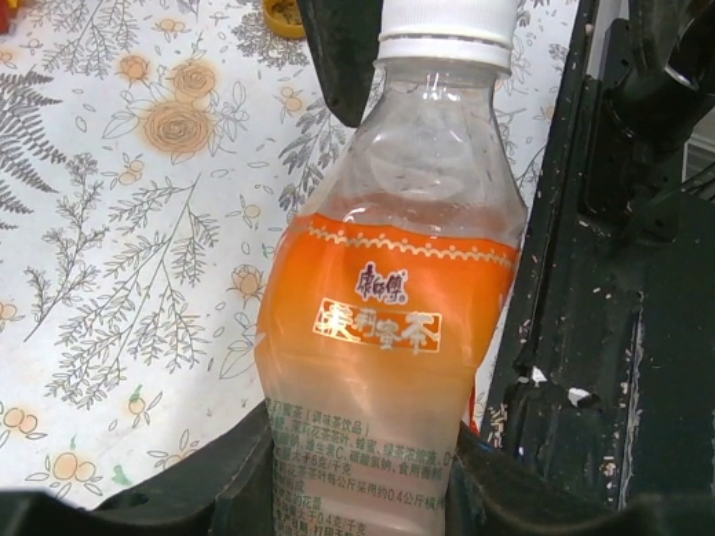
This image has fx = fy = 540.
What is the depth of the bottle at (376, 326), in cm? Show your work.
Actual span ~ 4.4 cm
Opposite edges: (262, 304), (487, 348)
Span in the image = sqrt((487 - 262)**2 + (348 - 304)**2) = 229 px
Depth = focal length * actual span / span in the image = 540 * 4.4 / 229 = 10.4 cm
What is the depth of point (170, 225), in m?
0.317
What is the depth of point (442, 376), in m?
0.092
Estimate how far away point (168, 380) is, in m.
0.285
